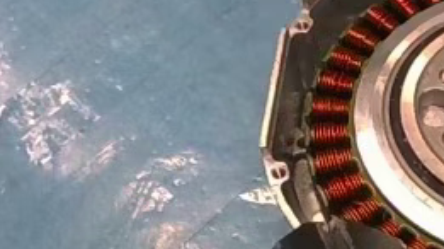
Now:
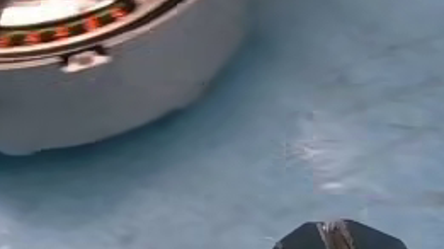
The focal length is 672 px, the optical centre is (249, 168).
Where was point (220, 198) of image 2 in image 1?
out of view
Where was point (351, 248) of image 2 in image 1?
on the gripper
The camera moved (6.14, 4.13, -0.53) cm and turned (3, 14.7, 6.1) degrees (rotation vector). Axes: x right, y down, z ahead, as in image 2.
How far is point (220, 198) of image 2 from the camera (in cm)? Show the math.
In image 1: out of view, so can't triangulate
Depth by eye: about 14.4 cm
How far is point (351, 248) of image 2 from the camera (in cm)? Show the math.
In image 1: it moves with the camera, so can't triangulate
Depth by eye: about 8.5 cm
